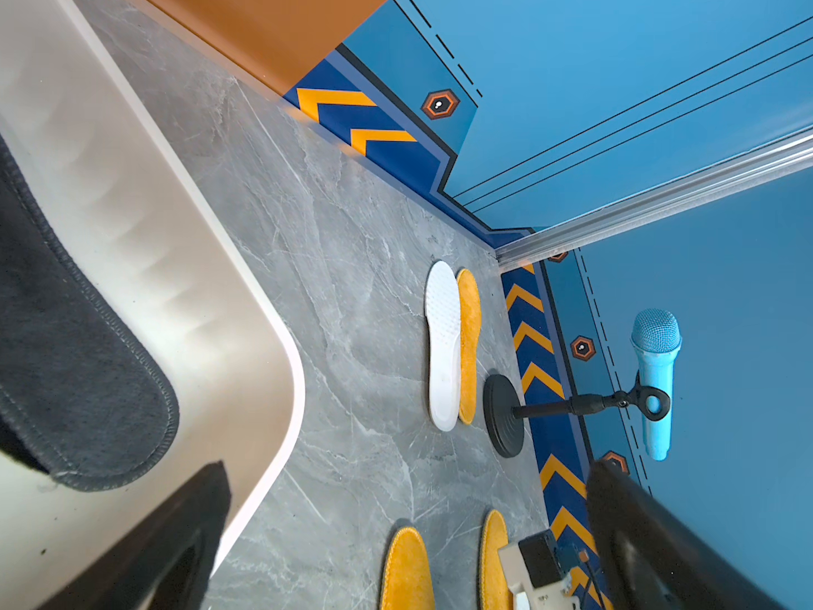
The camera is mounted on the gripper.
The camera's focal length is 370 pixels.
**Question:** If someone meant to list the blue microphone at (657,335) and the dark grey insole at (6,326) from left to right but mistakenly went right to left, which would they name first, the blue microphone at (657,335) or the dark grey insole at (6,326)?
**Answer:** The blue microphone.

**Question:** A guess about which side of the blue microphone at (657,335) the dark grey insole at (6,326) is on turned out incorrect. Which side was guessed, left or right?
**Answer:** Right.

